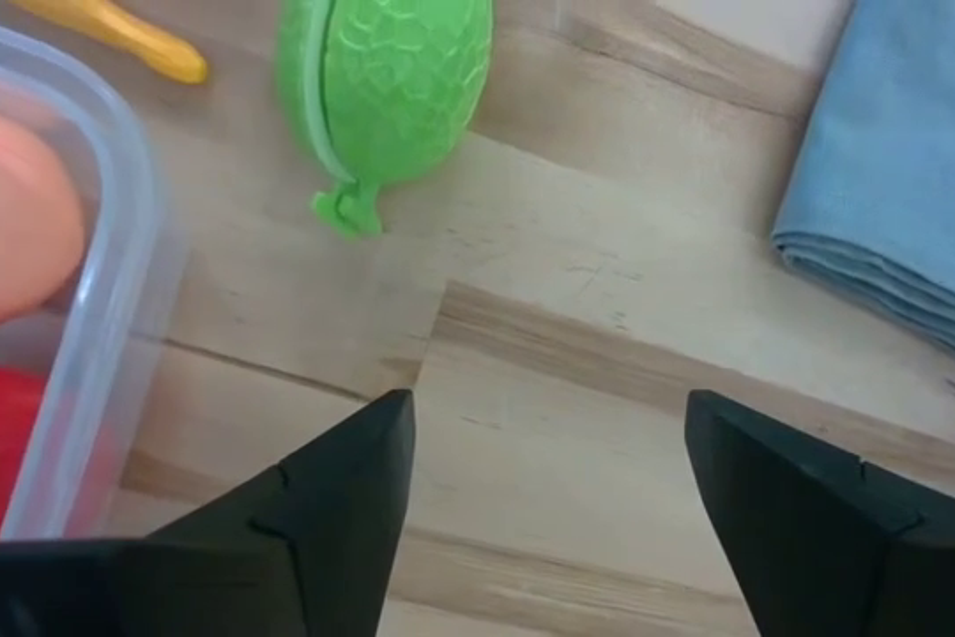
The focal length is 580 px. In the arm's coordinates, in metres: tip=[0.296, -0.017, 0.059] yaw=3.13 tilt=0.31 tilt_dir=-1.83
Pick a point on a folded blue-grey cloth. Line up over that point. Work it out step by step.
Folded blue-grey cloth: at (939, 177)
Spot straight below the gripper: (529, 363)
Error right in the picture ≈ 0.130 m
Error up in the picture ≈ 0.059 m
Picture right, in the arm's axes = (cos(yaw), sin(yaw)) = (cos(3.13), sin(3.13)) = (-1.000, 0.012)
Picture up, in the arm's axes = (-sin(yaw), cos(yaw)) = (-0.012, -1.000)
Move = error right × picture right + error up × picture up = 0.130 × (-1.000, 0.012) + 0.059 × (-0.012, -1.000) = (-0.131, -0.057) m
Goal = tip + move = (0.296, -0.017) + (-0.131, -0.057) = (0.165, -0.074) m
Distance to move = √((-0.131)² + (-0.057)²) = 0.143 m
Lined up before the move (within 0.02 m)? 0.143 ≥ 0.02, so no
